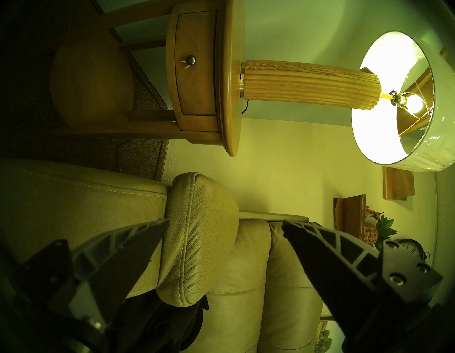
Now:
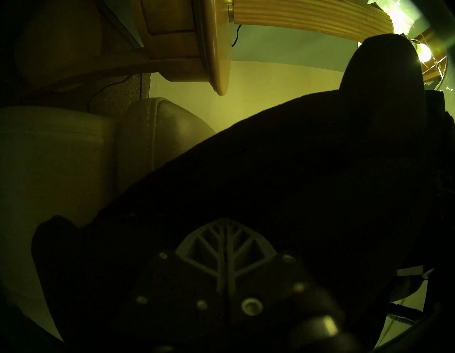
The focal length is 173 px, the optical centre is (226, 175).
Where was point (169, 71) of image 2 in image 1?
[194, 139]
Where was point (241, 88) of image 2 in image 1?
[250, 142]
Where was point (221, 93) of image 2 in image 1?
[232, 155]
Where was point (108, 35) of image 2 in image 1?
[137, 91]
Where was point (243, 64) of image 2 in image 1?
[251, 121]
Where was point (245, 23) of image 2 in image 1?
[252, 99]
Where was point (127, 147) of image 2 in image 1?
[174, 203]
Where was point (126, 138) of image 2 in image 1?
[174, 198]
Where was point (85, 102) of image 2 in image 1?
[113, 147]
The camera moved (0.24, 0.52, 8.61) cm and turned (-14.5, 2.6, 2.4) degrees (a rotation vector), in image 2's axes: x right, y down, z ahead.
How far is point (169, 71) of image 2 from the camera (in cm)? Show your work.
Same point in image 1: (194, 139)
Lens distortion: too large to triangulate
Depth ≈ 31.2 cm
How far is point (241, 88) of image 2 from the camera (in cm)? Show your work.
Same point in image 1: (250, 142)
Lens distortion: small
Corrected for the turn = (250, 142) rotated by (14.5, -2.6, -2.4) degrees = (241, 93)
Parallax in y = 93 - 88 = 5 px, too small to triangulate
Depth ≈ 117.9 cm
